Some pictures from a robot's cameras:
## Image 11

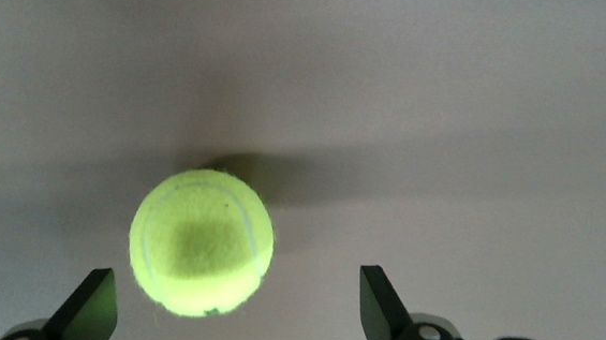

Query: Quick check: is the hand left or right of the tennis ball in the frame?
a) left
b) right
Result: b) right
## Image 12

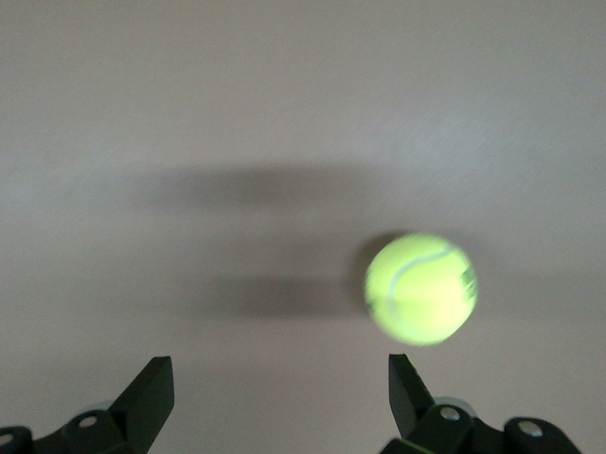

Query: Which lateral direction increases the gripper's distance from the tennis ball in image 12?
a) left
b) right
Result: a) left
